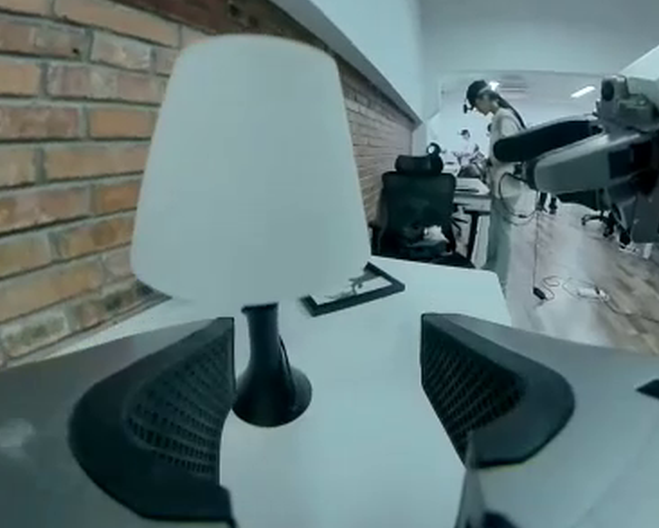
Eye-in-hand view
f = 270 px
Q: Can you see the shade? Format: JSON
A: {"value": true}
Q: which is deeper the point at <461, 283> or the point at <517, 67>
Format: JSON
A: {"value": "point at <517, 67>"}
